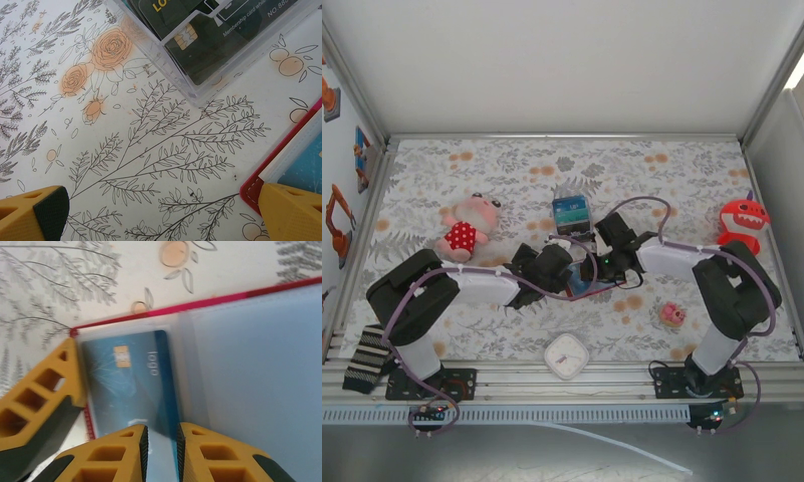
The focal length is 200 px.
depth check: the dark-red card holder at (251,366) beyond the teal credit card at (133,376)?
No

What depth does the camera see the point at (306,351) at?
6.9 centimeters

Tell me the distance between the dark-red card holder at (251,366) and the point at (266,339).
1.2 centimeters

What's the distance from my viewpoint to the point at (255,387)?
7.9 centimeters

What's the as-the-crow-flies distance from the teal credit card at (133,376) to the point at (270,291)?
7.1 centimeters

